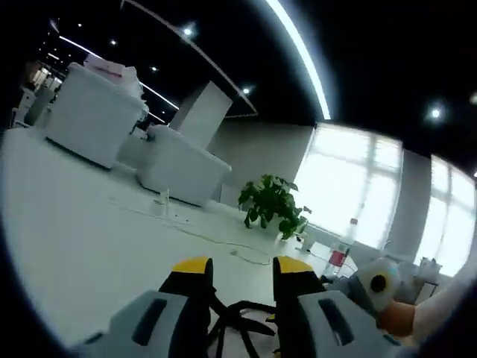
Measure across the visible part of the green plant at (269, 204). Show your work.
Real size ≈ 34.8 cm
Edge pixels: (240, 195), (299, 213)
Size in the image = √((299 − 240)² + (213 − 195)²) = 62 px
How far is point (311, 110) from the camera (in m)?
2.659
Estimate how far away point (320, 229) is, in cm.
211.4
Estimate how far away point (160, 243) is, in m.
0.238
